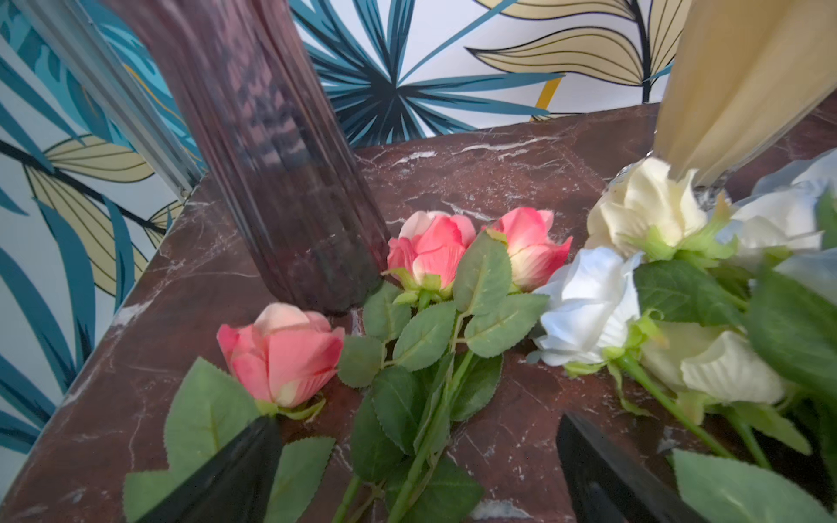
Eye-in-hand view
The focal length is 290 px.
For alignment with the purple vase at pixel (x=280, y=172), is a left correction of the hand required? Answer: yes
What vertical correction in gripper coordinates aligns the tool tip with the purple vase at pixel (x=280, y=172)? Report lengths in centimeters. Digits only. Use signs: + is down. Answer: -5.8
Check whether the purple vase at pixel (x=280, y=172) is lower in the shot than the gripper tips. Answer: no
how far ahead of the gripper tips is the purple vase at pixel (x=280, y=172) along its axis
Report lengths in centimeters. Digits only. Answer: 9.0
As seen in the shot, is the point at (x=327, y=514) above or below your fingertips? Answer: below
